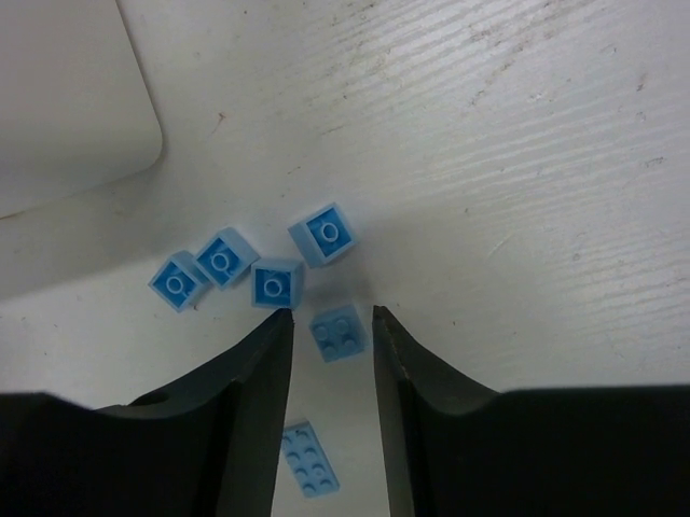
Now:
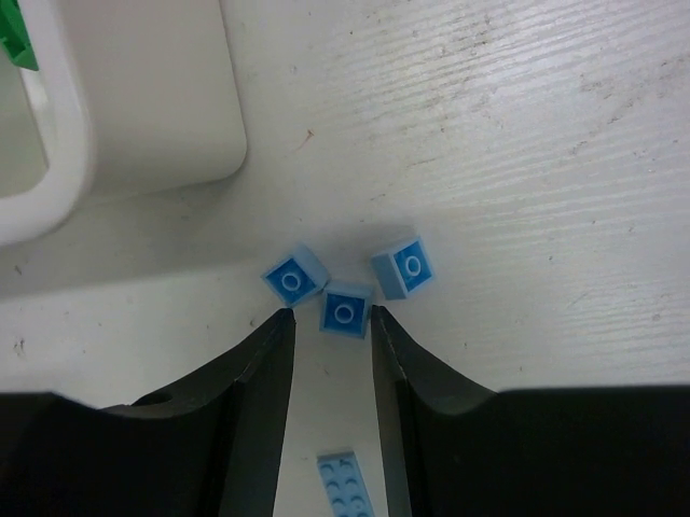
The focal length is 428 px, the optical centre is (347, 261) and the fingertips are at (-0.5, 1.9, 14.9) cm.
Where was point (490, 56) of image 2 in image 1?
[379, 18]
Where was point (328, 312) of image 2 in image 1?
[258, 288]
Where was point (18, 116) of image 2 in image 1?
out of view
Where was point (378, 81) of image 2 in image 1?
[278, 56]
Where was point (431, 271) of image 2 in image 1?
[351, 236]
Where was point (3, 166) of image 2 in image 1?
out of view
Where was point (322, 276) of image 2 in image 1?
[250, 253]
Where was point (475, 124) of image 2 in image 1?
[376, 87]
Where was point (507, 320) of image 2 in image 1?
[430, 275]
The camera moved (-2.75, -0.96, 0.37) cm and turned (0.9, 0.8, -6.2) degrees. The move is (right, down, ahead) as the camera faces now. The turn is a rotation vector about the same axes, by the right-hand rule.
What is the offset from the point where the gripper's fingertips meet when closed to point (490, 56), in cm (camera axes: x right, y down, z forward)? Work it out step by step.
Match in image 1: (379, 18)
Lens distortion: small
Corrected for the turn = (379, 18) rotated by (-0.9, -0.8, 6.2) degrees = (398, 32)
Parallax in x = 398 − 490 = -92 px
Pixels from centre = 398 − 347 = 51 px
Depth = (focal length × move right − pixels from centre × move ahead) / parallax = (428 × (-2.75) − 51 × 0.37) / (-92) = (-1177 − 18.87) / (-92) = -1195.87 / (-92) = 13.0 cm
Right of the camera = (x − centre x) × depth / focal length = (490 − 347) × 13.0 / 428 = 4.3 cm
Down from the camera = (y − centre y) × depth / focal length = (56 − 261) × 13.0 / 428 = -6.2 cm
Offset = (right, down, depth) − fingertips = (4.3, -6.2, 13.0) − (-0.5, 1.9, 14.9) = (4.8, -8.1, -1.9) cm
Would closing now pinch that exact spot? no
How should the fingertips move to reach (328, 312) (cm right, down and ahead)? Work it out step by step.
Match in image 1: (258, 288)
Lens distortion: small
Corrected for the turn = (258, 288) rotated by (-0.9, -0.8, 6.2) degrees = (249, 285)
Parallax in x = 249 − 328 = -79 px
Pixels from centre = 249 − 347 = -98 px
Depth = (focal length × move right − pixels from centre × move ahead) / parallax = (428 × (-2.75) − (-98) × 0.37) / (-79) = (-1177 − (-36.26)) / (-79) = -1140.74 / (-79) = 14.4 cm
Right of the camera = (x − centre x) × depth / focal length = (328 − 347) × 14.4 / 428 = -0.6 cm
Down from the camera = (y − centre y) × depth / focal length = (312 − 261) × 14.4 / 428 = 1.7 cm
Offset = (right, down, depth) − fingertips = (-0.6, 1.7, 14.4) − (-0.5, 1.9, 14.9) = (-0.1, -0.2, -0.5) cm
Would closing now pinch that exact spot? yes
